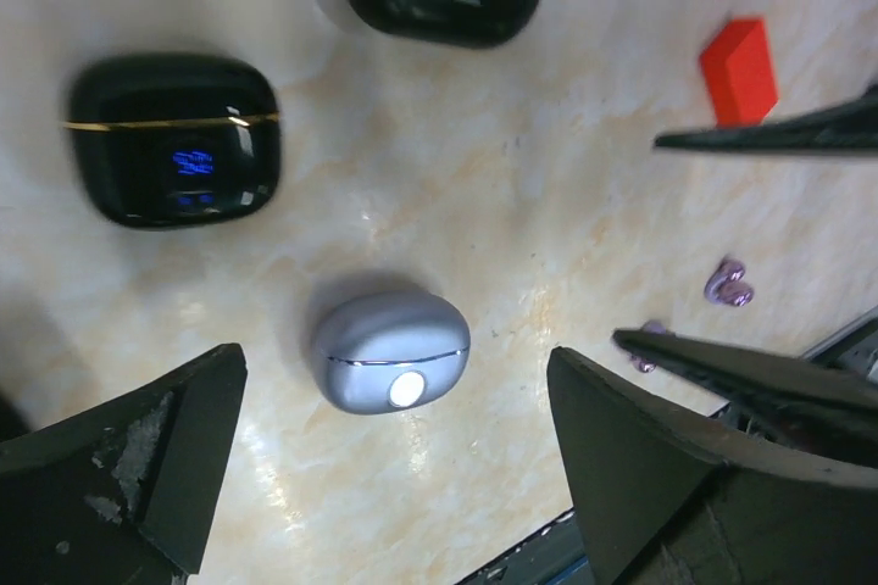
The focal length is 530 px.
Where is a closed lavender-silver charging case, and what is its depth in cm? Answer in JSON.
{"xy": [390, 351], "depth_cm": 18.8}
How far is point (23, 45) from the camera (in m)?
0.126
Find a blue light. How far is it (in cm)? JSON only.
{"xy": [193, 162], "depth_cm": 13.4}
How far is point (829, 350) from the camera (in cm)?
46.6
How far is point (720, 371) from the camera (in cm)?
15.8
